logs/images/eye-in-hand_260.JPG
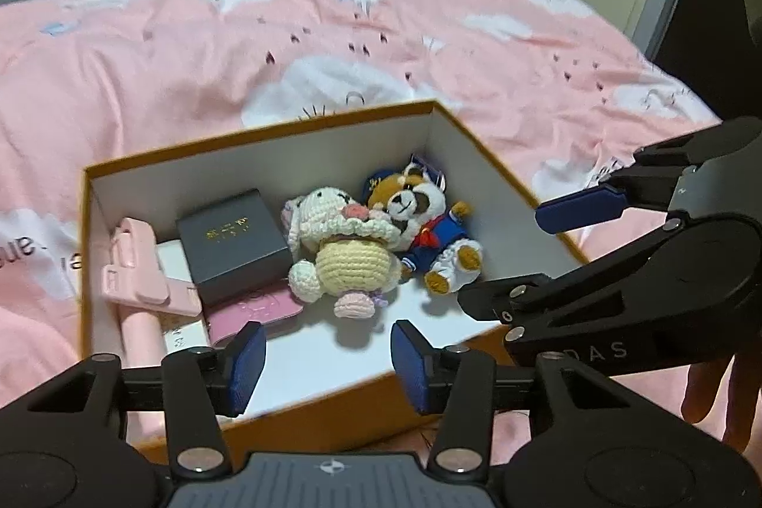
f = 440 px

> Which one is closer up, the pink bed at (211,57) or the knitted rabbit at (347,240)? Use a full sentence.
From the camera's viewpoint, the closer of the pink bed at (211,57) and the knitted rabbit at (347,240) is the knitted rabbit.
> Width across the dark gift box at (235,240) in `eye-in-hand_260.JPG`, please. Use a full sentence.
The estimated width of the dark gift box at (235,240) in `eye-in-hand_260.JPG` is 0.074 metres.
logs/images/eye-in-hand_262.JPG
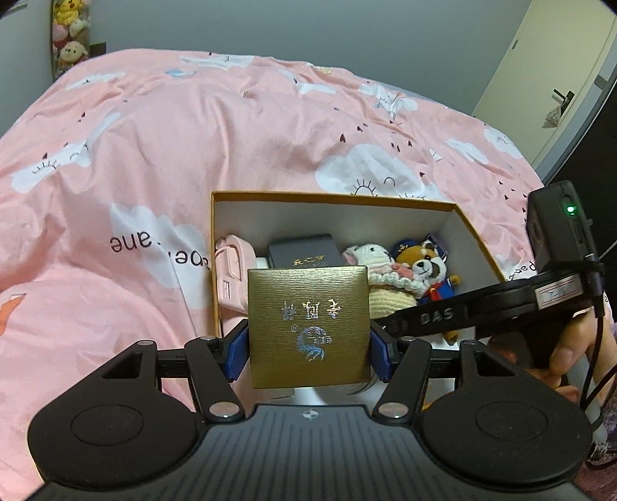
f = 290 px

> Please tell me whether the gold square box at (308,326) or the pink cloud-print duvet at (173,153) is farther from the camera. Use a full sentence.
In terms of distance to the camera, between the gold square box at (308,326) and the pink cloud-print duvet at (173,153) the larger belongs to the pink cloud-print duvet.
